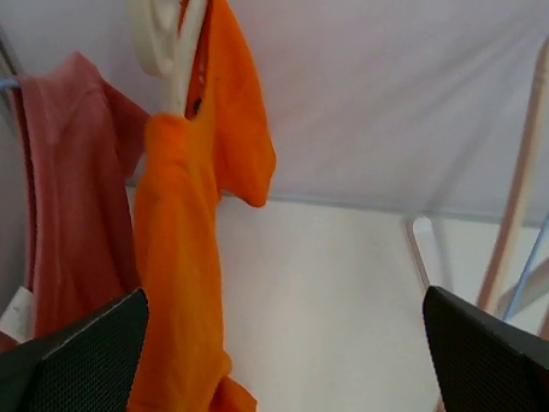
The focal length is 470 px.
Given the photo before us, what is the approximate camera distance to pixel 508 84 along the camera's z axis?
1.684ft

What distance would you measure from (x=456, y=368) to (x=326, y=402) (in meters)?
0.466

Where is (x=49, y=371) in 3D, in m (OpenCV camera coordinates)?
(-0.043, 0.032, 0.088)

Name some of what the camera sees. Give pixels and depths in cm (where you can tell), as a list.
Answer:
- cream plastic hanger [172,34]
- dusty-pink garment [76,190]: 30.0 cm
- orange t-shirt [189,311]: 19.0 cm

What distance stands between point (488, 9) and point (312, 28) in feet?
0.539

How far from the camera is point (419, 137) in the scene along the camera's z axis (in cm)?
58.9

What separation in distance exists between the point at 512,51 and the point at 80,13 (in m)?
0.430

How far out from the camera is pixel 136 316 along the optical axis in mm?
138

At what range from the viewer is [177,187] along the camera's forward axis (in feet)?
0.633

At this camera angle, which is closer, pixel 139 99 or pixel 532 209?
pixel 139 99

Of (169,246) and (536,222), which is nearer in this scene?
(169,246)

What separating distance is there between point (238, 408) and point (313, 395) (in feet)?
0.407

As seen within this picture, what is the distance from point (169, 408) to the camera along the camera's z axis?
0.161 m

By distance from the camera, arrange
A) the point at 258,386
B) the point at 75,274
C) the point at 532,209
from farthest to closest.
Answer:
the point at 532,209 → the point at 258,386 → the point at 75,274

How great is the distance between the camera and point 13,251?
23.77 inches

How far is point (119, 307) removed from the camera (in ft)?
0.414

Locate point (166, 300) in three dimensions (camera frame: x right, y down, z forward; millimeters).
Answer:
(-40, 35, 172)

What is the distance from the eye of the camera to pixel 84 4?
0.466 metres
